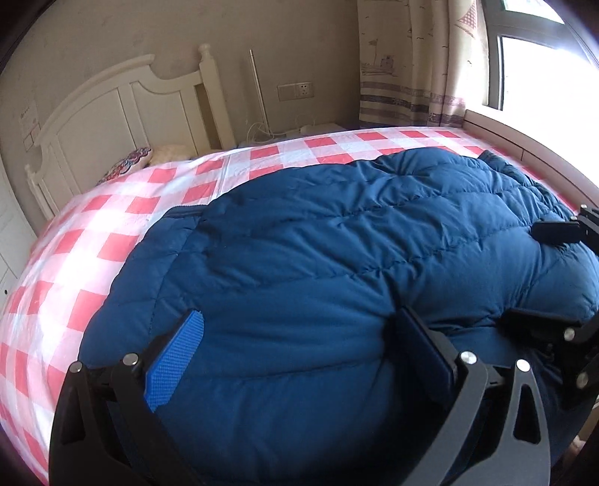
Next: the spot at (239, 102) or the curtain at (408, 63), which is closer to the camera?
the curtain at (408, 63)
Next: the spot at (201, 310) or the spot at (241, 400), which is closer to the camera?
the spot at (241, 400)
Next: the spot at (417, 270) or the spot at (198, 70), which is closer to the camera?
the spot at (417, 270)
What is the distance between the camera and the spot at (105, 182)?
about 37.6 cm
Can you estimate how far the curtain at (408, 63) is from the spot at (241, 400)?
about 97.4 cm
